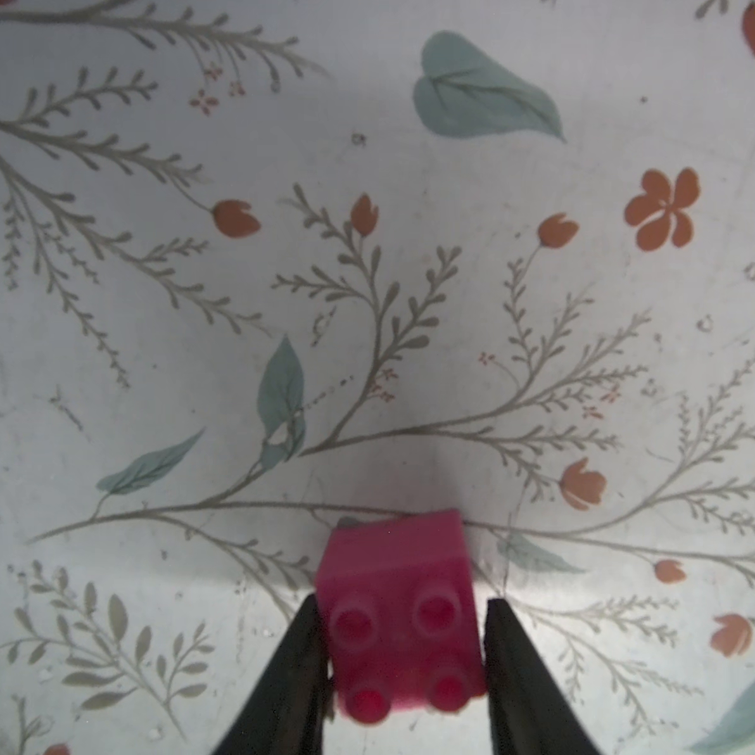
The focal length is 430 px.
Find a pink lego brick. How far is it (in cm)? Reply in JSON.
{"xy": [391, 583], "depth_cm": 8.4}
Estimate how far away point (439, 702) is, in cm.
8.4
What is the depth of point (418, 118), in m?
0.089
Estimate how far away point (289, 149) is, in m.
0.090
